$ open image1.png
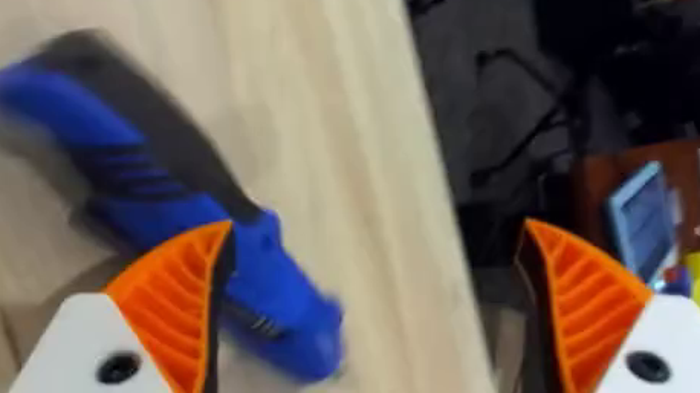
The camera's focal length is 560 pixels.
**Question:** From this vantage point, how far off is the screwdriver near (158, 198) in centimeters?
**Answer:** 22.2

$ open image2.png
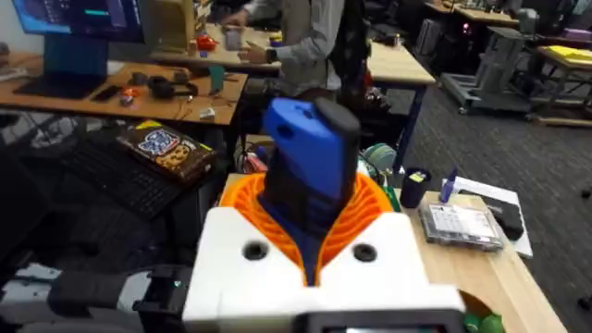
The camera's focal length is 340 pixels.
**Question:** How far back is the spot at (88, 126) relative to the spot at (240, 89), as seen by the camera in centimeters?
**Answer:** 73.6

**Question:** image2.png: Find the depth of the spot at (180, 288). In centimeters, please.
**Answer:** 46.2

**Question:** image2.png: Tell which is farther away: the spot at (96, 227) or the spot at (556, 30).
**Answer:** spot at (556, 30)

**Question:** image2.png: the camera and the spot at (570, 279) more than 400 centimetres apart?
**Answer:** Nope

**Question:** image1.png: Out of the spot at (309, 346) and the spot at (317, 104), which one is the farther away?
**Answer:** spot at (317, 104)

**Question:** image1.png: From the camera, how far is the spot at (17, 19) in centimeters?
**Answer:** 23.9

